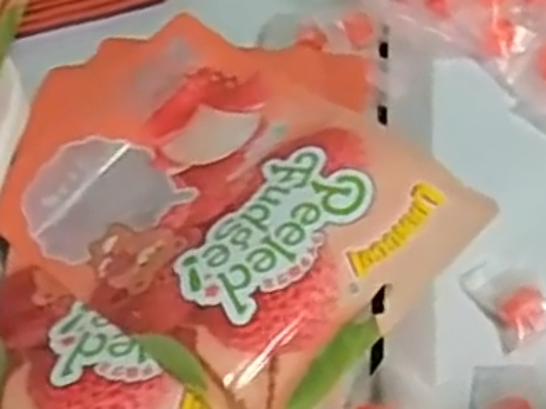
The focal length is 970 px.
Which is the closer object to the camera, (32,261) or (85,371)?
(85,371)

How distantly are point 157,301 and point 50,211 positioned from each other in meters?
0.096

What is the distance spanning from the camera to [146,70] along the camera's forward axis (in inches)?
20.94

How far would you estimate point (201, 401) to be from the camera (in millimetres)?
400

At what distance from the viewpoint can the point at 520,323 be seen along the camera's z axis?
44.4 cm

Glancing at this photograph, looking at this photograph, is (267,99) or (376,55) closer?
(267,99)

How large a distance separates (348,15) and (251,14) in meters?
0.069

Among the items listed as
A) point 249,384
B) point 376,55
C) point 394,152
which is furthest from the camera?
point 376,55

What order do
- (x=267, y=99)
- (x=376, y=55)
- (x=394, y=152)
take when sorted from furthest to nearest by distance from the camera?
(x=376, y=55)
(x=267, y=99)
(x=394, y=152)

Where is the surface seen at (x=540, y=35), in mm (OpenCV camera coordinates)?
(153, -97, 550)

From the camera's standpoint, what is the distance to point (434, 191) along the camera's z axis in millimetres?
442

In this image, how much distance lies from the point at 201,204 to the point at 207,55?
96mm

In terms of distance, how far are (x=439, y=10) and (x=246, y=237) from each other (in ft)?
0.679

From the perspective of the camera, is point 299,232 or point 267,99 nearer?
point 299,232

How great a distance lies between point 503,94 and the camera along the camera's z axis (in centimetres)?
53.8

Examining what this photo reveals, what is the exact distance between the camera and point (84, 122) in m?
0.522

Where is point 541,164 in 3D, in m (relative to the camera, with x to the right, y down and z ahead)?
(0.146, -0.022, 0.519)

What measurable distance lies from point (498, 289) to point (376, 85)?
5.92 inches

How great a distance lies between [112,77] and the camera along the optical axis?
539 mm

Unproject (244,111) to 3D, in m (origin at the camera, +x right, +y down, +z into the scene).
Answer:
(-0.015, -0.049, 0.508)

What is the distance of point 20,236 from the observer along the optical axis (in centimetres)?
49.2

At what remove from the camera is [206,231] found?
0.456 meters

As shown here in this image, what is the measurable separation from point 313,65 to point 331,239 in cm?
13.3
